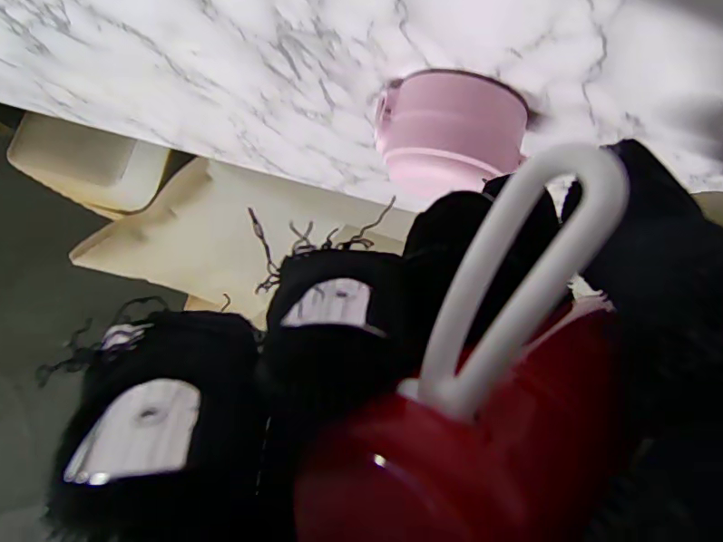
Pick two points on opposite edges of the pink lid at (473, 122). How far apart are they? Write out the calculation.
True size ~ 7.2 cm
Opposite edges: (378, 150), (528, 107)
Size in the image = sqrt((528 - 378)**2 + (150 - 107)**2) = 156 px
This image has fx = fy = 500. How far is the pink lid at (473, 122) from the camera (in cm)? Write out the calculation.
Distance from the camera = focal length * true size / size in the image = 500 * 7.2 / 156 = 23.1 cm
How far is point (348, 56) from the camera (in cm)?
22.7
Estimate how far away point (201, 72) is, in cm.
28.7
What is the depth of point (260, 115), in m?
0.334
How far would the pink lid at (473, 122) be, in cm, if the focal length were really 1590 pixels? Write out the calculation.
Distance from the camera = focal length * true size / size in the image = 1590 * 7.2 / 156 = 73.4 cm
